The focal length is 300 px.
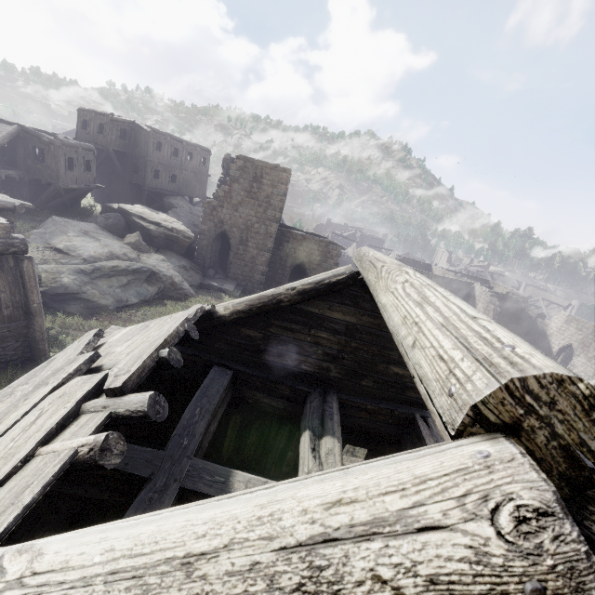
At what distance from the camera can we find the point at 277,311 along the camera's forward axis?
18.5 feet

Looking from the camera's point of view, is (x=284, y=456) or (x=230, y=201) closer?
(x=284, y=456)

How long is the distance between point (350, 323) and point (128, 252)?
18038 millimetres

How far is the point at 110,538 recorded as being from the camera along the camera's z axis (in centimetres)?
98

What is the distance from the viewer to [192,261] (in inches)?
992

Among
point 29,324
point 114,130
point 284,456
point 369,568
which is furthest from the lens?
point 114,130

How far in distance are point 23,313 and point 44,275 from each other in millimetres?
5776

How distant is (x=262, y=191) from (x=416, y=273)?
22659 millimetres

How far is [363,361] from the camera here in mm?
5820

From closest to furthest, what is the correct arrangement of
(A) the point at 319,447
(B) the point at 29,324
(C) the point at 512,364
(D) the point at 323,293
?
(C) the point at 512,364
(A) the point at 319,447
(D) the point at 323,293
(B) the point at 29,324

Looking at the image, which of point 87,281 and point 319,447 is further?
point 87,281

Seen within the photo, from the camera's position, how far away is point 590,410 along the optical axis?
80cm

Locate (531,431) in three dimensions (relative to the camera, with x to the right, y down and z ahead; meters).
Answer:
(0.66, 0.38, 0.84)

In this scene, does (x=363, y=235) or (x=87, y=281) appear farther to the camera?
(x=363, y=235)

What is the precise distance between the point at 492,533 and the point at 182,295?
20575mm

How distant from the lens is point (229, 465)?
7.09 meters

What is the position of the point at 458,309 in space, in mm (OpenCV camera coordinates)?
(731, 53, 1348)

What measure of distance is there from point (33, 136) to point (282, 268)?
63.7 feet

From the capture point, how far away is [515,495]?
692mm

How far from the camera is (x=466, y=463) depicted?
2.56 feet

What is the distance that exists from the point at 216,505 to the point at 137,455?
3433 millimetres

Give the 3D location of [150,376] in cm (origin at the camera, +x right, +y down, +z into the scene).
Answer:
(-300, 160, 607)

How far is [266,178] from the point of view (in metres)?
22.9
